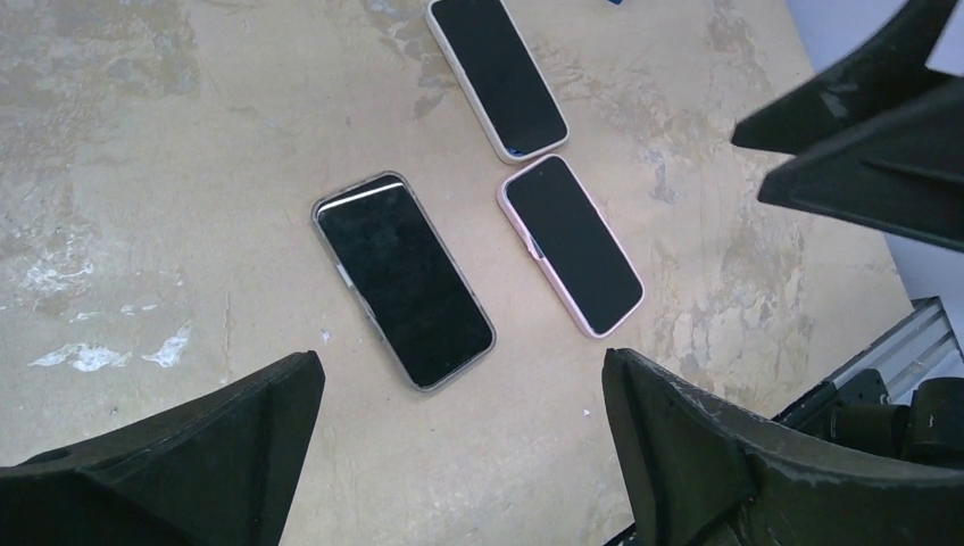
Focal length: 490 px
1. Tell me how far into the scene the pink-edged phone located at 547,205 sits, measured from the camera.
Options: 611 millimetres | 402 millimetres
402 millimetres
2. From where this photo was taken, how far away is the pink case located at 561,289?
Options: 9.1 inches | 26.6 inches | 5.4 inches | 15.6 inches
15.6 inches
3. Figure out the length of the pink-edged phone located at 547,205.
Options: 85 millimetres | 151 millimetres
151 millimetres
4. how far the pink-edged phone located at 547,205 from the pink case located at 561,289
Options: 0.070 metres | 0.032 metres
0.070 metres
